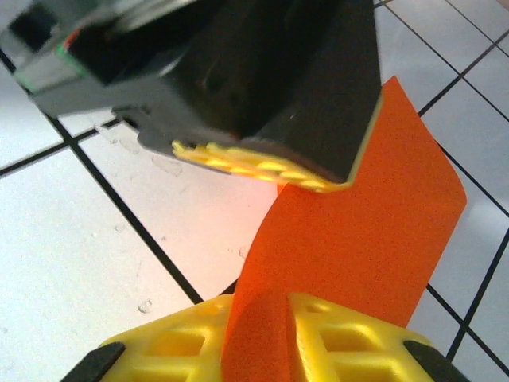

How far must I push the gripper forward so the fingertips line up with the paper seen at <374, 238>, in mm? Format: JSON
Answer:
{"value_mm": 67}
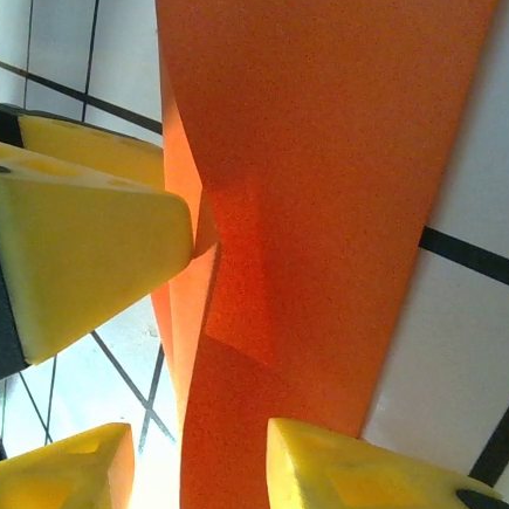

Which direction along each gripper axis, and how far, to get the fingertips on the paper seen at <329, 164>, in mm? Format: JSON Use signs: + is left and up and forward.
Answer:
{"left_mm": -29, "up_mm": 49, "forward_mm": 34}
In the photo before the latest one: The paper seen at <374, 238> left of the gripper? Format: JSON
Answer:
{"value": false}
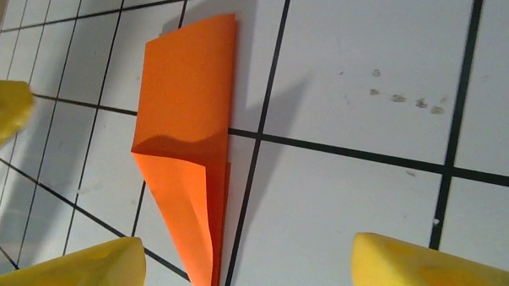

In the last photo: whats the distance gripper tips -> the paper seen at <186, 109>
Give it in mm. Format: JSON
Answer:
{"value_mm": 163}
